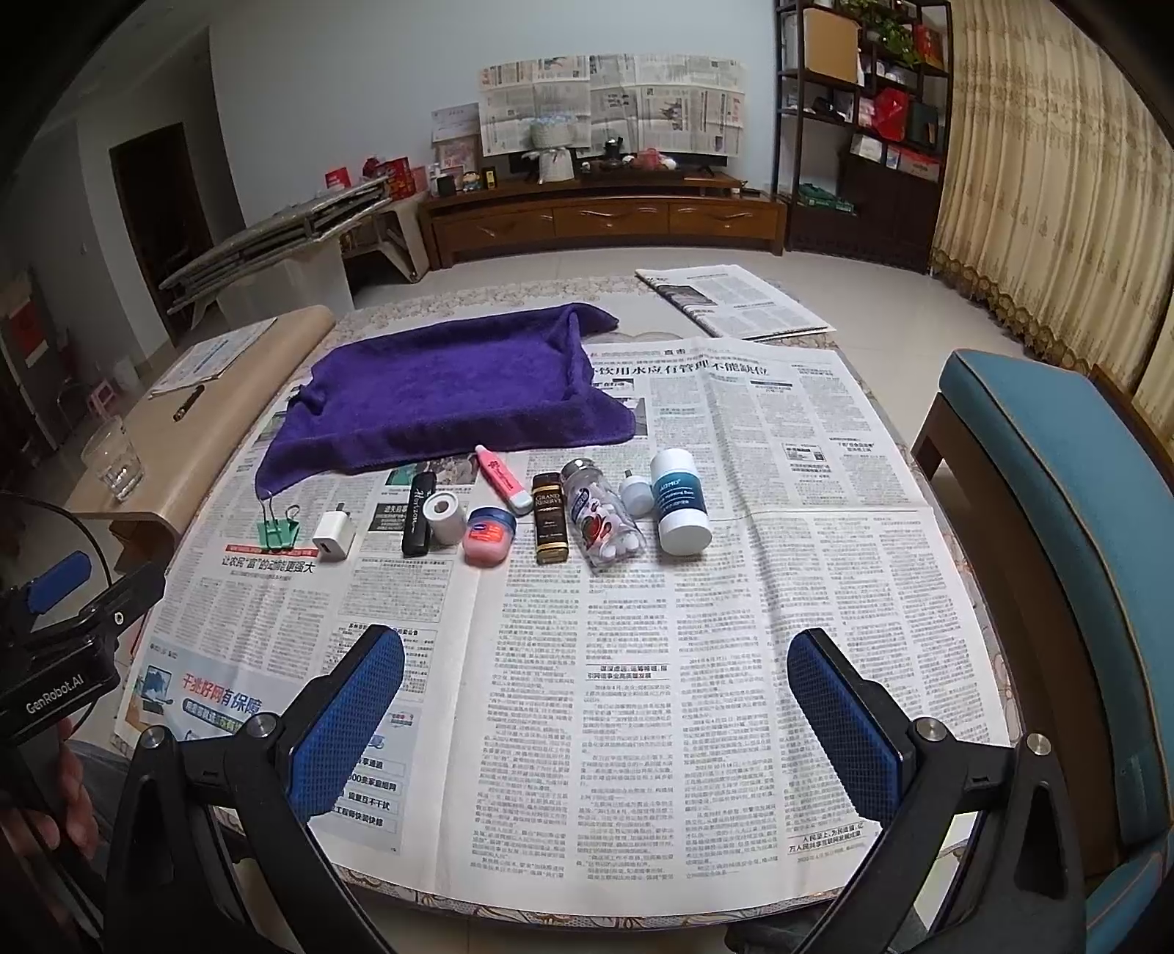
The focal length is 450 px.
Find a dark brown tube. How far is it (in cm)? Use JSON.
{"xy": [549, 518], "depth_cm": 33.1}
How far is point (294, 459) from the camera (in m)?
0.387
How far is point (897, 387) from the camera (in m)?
1.179
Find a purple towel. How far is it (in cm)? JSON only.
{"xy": [448, 393], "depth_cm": 46.2}
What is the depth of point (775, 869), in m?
0.168
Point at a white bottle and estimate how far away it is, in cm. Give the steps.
Position in the image: (681, 501)
Endpoints: (653, 507), (703, 498)
Span in the image = sqrt((703 - 653)^2 + (507 - 498)^2) = 51 px
Physical span ≈ 3.5 cm
Depth = focal length * physical span / span in the image = 450 * 3.5 / 51 = 30.9 cm
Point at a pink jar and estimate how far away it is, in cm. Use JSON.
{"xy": [486, 538], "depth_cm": 31.1}
